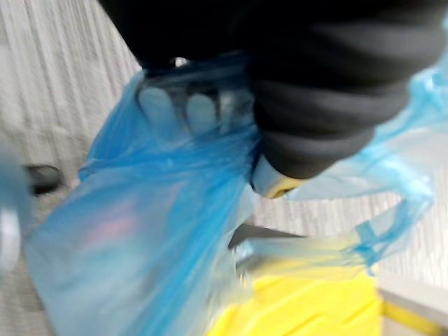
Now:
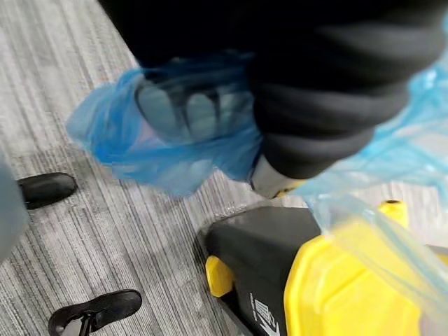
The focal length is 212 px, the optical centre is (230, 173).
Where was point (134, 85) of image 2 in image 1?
on the gripper
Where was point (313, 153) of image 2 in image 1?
on the gripper
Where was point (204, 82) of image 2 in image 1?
on the gripper
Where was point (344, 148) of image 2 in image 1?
on the gripper
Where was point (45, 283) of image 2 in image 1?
out of view
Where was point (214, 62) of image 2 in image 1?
on the gripper
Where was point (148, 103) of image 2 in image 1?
on the gripper
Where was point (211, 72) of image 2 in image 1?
on the gripper
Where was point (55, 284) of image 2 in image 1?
out of view
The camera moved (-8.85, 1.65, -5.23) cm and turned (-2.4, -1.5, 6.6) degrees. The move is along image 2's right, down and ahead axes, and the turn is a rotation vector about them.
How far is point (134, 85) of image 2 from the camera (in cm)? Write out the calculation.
Match in image 1: it moves with the camera, so can't triangulate
Depth ≈ 9.6 cm
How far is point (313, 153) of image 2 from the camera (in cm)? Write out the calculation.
Match in image 1: it moves with the camera, so can't triangulate
Depth ≈ 6.5 cm
